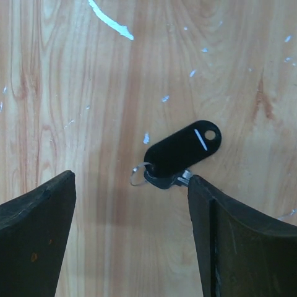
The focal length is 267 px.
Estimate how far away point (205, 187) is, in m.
0.12
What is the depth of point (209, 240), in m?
0.10
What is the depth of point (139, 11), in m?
0.15
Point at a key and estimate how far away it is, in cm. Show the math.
Position in the image: (183, 148)
Edges: (153, 184), (207, 120)
Size in the image = √((207 - 153)² + (184 - 120)²) = 84 px
True size ≈ 5.1 cm
Depth = focal length · true size / size in the image = 267 · 5.1 / 84 = 16.2 cm
